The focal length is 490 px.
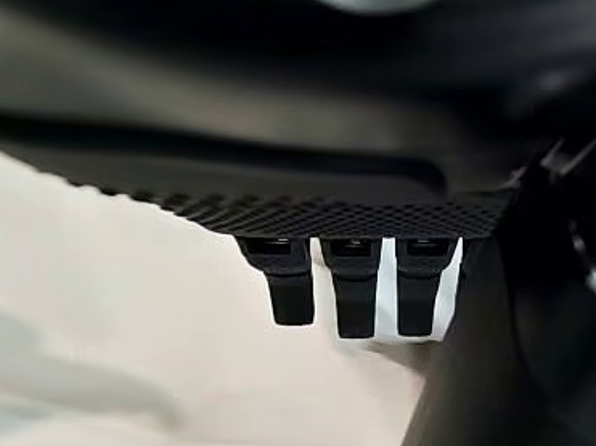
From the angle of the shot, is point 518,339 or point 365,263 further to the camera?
point 365,263

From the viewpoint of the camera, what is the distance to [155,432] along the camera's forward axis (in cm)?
26.9

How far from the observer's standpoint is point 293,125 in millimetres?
67

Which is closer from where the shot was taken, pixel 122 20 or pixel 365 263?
pixel 122 20

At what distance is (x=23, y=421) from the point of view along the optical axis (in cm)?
22.5

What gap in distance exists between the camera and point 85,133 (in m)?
0.077

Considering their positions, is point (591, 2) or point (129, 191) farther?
point (129, 191)

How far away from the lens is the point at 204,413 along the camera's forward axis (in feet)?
0.970

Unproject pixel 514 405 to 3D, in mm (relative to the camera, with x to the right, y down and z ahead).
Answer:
(30, 25, 61)

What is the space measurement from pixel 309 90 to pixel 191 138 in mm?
21

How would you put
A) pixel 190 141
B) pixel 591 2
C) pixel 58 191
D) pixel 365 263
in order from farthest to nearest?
pixel 58 191, pixel 365 263, pixel 190 141, pixel 591 2

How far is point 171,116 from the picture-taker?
71 mm

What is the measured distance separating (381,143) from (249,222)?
0.128 feet

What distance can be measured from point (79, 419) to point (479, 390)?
225 millimetres

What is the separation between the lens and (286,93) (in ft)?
0.208

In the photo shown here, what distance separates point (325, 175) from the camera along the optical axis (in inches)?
2.95

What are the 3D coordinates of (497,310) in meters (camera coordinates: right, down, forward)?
(0.029, 0.013, 0.067)

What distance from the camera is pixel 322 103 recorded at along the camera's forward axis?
2.49 inches

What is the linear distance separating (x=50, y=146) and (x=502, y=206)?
68 mm

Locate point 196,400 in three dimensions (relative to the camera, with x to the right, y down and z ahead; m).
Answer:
(-0.059, 0.105, 0.295)

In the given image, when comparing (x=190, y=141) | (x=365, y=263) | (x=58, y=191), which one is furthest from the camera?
(x=58, y=191)

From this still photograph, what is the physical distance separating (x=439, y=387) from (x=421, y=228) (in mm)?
30
